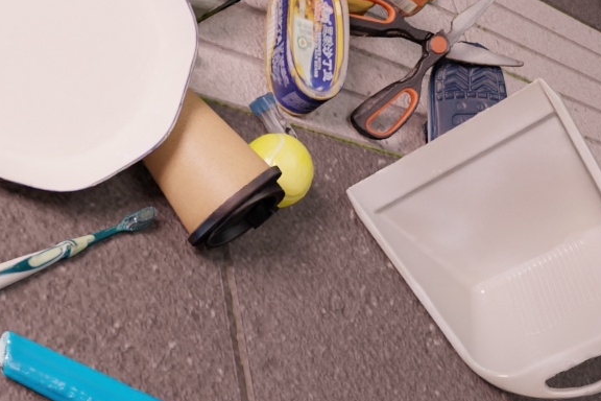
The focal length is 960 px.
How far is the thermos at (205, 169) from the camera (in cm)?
76.5
